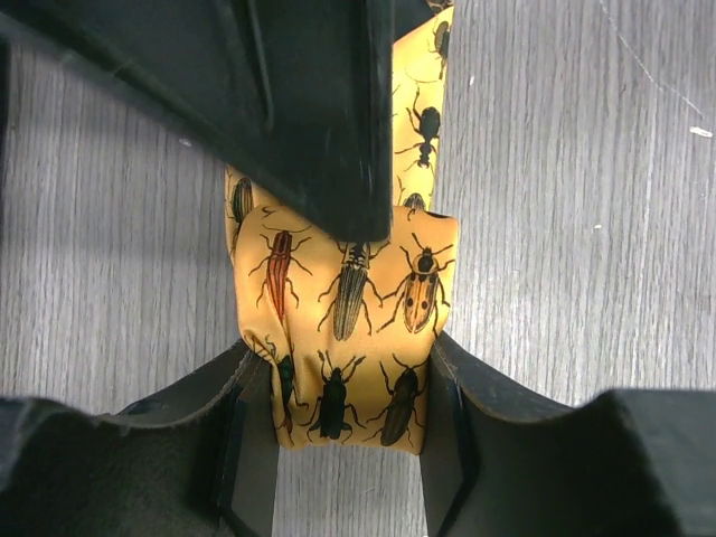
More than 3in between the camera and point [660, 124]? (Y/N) Y
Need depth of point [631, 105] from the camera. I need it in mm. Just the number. 164
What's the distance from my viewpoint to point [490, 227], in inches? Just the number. 6.4
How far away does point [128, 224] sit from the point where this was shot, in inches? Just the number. 6.3
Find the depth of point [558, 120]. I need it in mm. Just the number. 164
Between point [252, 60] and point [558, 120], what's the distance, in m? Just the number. 0.133
